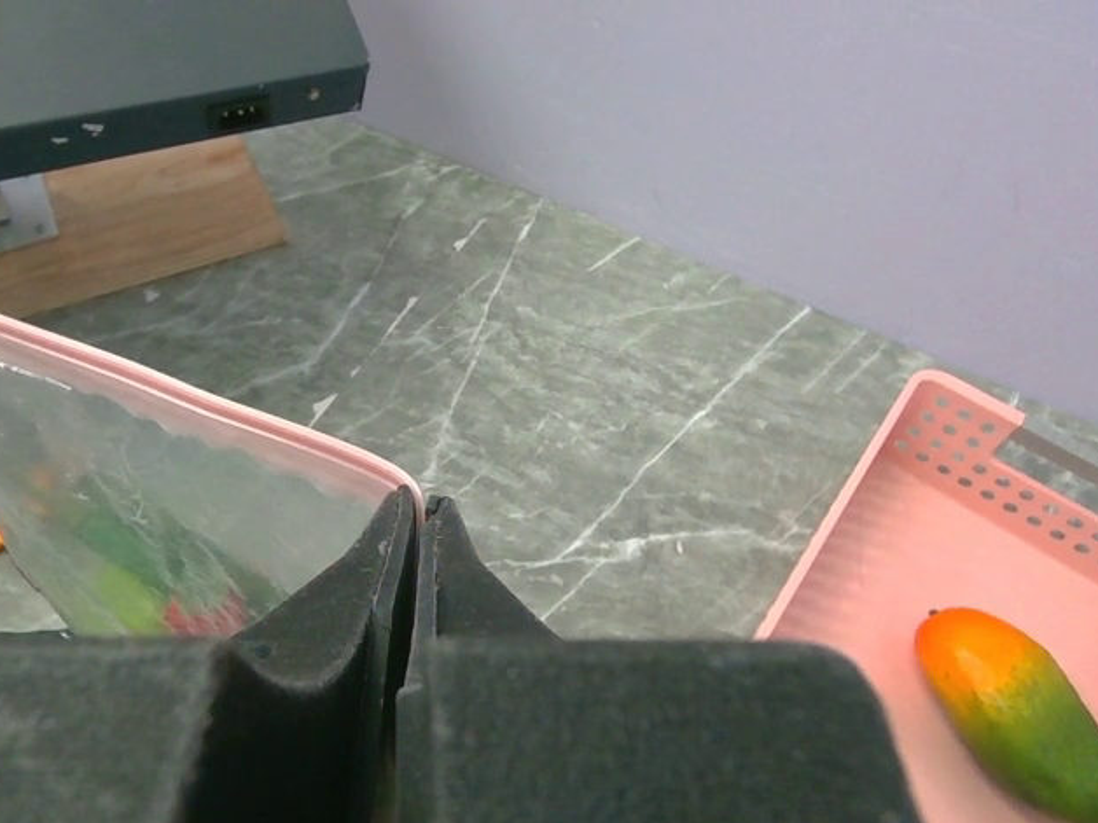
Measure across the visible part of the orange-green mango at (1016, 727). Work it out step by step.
Physical size ≈ 6.2 cm
Edge pixels: (974, 758), (1074, 688)
Apparent size = √((1074 - 974)² + (758 - 688)²) = 122 px
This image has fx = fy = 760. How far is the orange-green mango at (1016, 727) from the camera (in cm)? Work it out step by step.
Depth = focal length × physical size / apparent size = 760 × 6.2 / 122 = 38.6 cm
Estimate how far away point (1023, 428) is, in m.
0.453
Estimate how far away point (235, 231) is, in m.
0.629
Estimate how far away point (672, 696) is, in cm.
3.2
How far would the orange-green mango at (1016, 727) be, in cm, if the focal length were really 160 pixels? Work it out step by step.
Depth = focal length × physical size / apparent size = 160 × 6.2 / 122 = 8.1 cm
